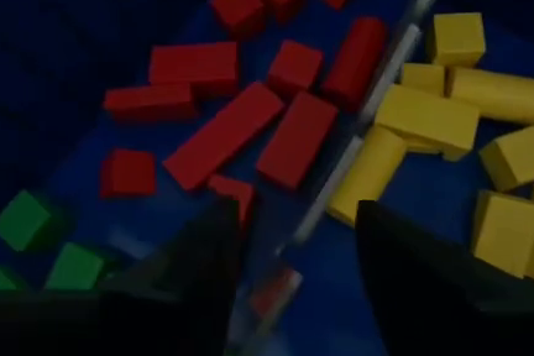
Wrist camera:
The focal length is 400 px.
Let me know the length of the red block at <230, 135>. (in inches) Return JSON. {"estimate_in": 3.5}
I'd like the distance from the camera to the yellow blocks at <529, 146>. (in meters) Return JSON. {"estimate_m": 0.235}
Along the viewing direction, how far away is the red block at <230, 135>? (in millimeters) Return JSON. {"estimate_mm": 273}
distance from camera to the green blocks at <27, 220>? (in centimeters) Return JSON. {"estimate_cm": 26.2}
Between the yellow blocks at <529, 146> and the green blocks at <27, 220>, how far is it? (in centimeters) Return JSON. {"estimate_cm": 31.7}
